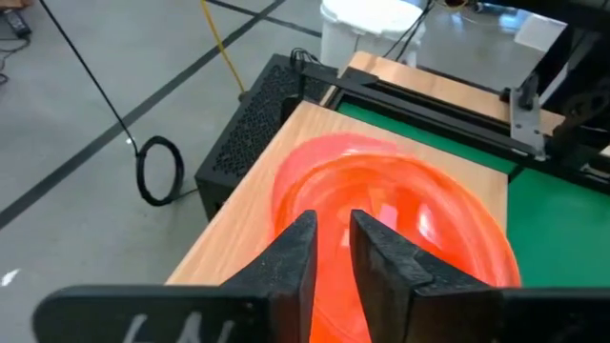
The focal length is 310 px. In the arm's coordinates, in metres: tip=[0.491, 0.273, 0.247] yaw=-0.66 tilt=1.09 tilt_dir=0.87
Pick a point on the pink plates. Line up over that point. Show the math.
Pink plates: pixel (303, 164)
Going straight down, the gripper lands at: (314, 304)
Gap right in the picture ≈ -0.008 m
Gap up in the picture ≈ 0.089 m
Picture right, in the arm's axes = (cos(yaw), sin(yaw)) = (cos(-0.66), sin(-0.66)) = (0.790, -0.613)
Picture up, in the arm's axes = (-sin(yaw), cos(yaw)) = (0.613, 0.790)
Move = gap right × picture right + gap up × picture up = -0.008 × (0.790, -0.613) + 0.089 × (0.613, 0.790) = (0.048, 0.075) m
New position = tip + move = (0.491, 0.273) + (0.048, 0.075) = (0.539, 0.348) m
Length of the move = √(0.048² + 0.075²) = 0.089 m
Lined up already (within 0.02 m)? 0.089 ≥ 0.02, so no
